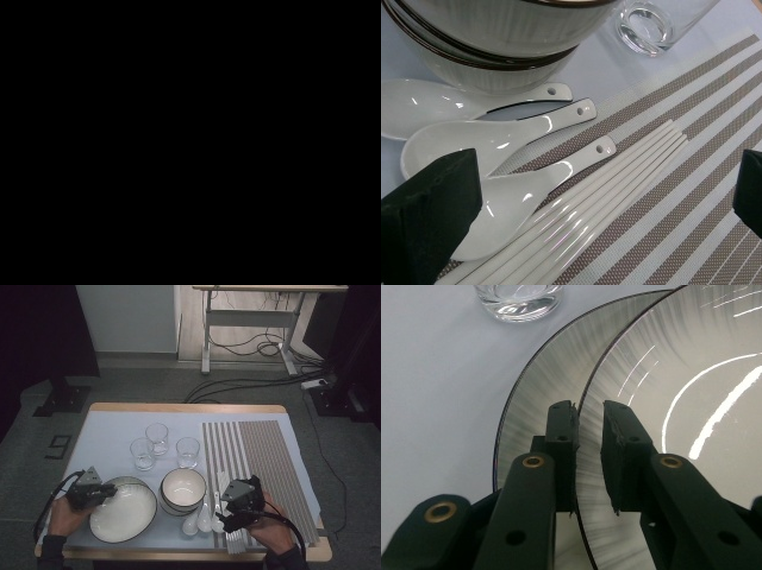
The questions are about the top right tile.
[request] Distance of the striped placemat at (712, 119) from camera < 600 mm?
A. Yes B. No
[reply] A.
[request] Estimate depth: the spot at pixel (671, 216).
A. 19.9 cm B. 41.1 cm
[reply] A.
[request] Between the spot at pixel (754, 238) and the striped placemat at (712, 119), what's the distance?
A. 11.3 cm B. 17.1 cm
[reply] A.
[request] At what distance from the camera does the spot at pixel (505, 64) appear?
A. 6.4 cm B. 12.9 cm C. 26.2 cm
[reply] B.
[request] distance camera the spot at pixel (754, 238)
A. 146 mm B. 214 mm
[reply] B.
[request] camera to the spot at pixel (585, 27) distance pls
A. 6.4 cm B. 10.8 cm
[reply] B.
